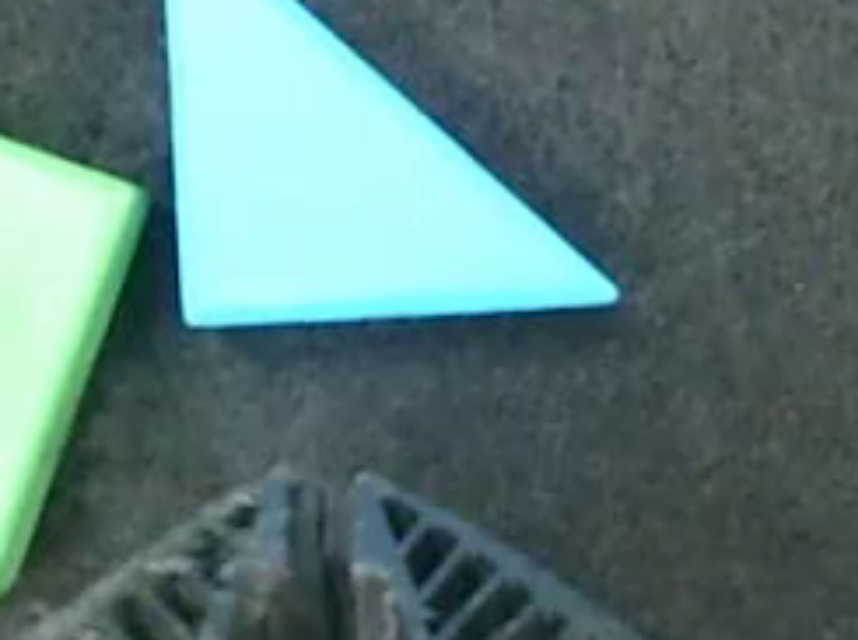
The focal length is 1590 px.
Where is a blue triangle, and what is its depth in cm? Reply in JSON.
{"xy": [327, 201], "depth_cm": 12.8}
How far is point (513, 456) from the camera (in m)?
0.136
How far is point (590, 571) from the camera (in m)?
0.136
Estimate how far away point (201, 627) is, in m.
0.110
